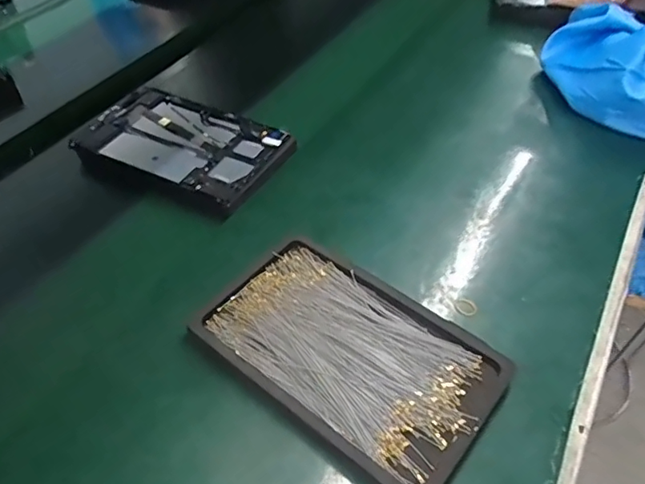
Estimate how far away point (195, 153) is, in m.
0.641
